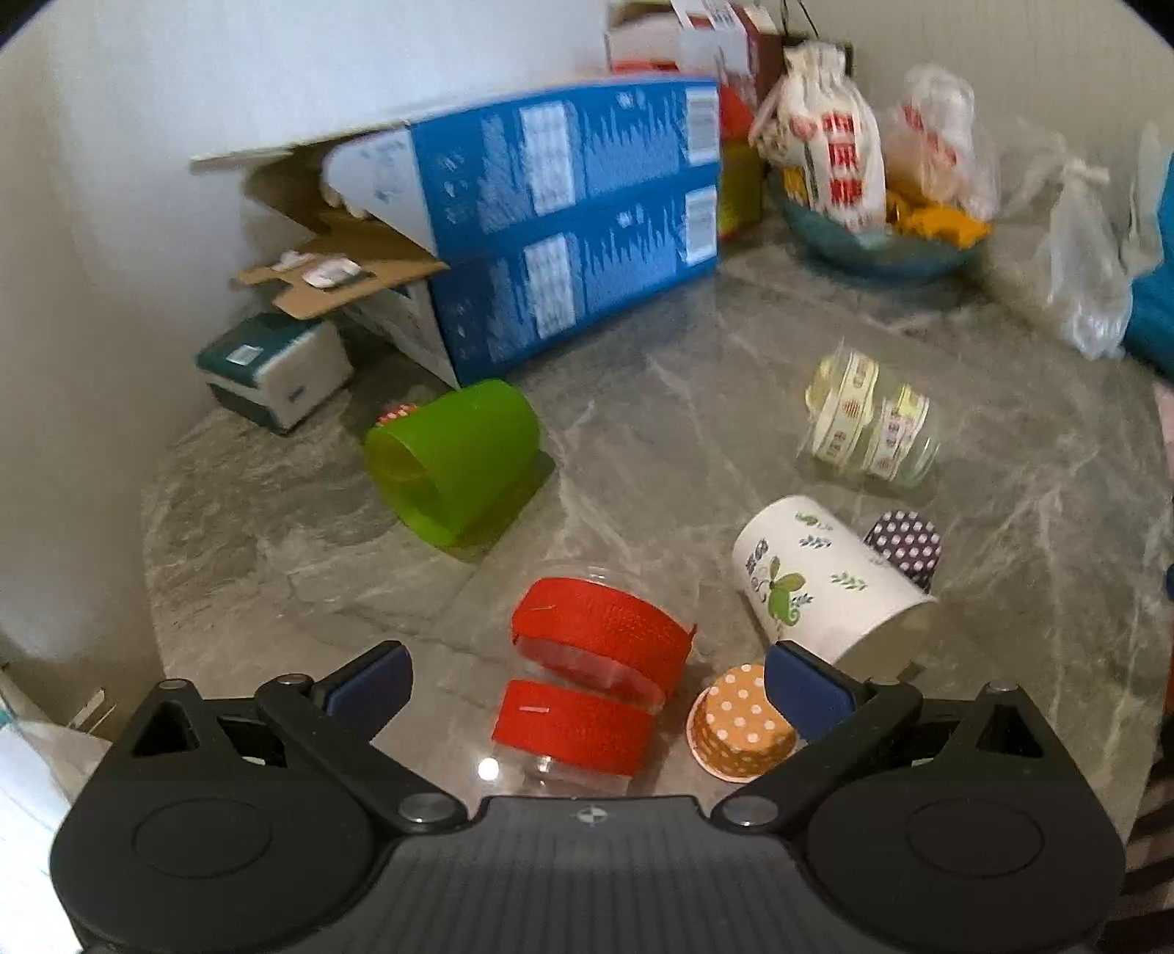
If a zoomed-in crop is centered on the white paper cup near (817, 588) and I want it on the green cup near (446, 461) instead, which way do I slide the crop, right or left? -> left
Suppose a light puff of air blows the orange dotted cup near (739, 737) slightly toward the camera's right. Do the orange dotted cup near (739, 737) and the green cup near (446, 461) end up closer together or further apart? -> further apart
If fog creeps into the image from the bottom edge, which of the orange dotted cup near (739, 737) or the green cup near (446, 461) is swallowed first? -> the orange dotted cup
